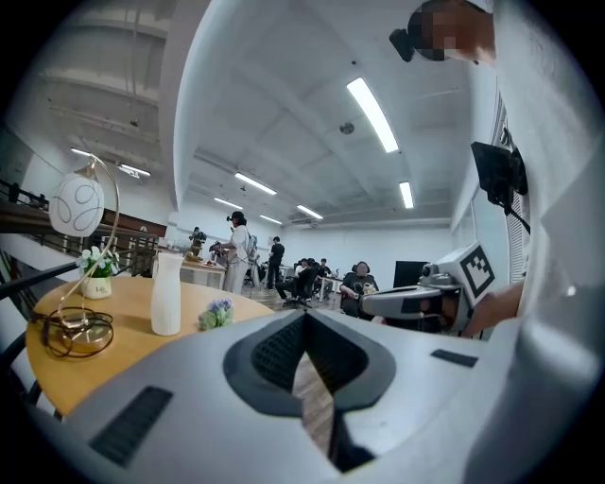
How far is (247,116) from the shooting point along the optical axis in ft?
6.673

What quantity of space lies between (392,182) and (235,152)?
160.58 inches

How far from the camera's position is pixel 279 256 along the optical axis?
394.6cm

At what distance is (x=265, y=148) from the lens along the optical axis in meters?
2.877

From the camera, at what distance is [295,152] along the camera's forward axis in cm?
296.7

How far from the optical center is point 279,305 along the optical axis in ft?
8.918

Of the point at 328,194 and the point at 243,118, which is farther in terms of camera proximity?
the point at 328,194

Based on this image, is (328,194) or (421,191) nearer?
(421,191)

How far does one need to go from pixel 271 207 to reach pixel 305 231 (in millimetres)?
1692

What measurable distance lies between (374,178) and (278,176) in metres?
2.663

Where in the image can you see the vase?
(167, 294)

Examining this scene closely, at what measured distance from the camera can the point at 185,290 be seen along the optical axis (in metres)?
0.655

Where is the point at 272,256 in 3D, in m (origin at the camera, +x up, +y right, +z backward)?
(-0.401, -0.813, -3.909)

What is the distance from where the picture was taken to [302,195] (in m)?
4.816

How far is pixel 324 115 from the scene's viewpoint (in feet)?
6.369

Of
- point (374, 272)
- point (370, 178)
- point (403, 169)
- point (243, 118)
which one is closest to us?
point (243, 118)

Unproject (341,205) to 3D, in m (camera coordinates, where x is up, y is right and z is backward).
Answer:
(1.317, 1.424, -4.924)

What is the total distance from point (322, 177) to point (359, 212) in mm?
1658
